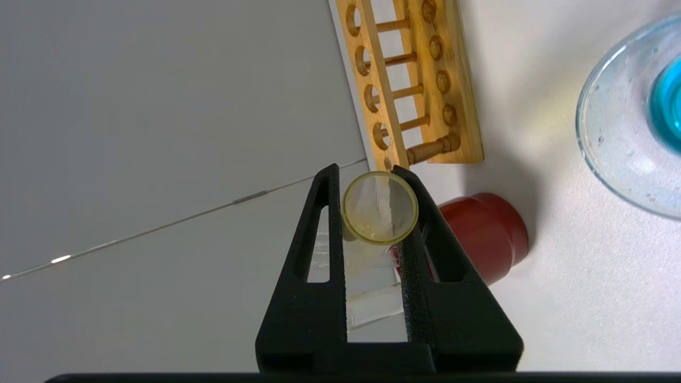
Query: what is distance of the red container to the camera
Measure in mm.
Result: The red container sits about 266 mm away.
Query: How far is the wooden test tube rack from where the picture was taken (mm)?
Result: I'd say 309 mm.
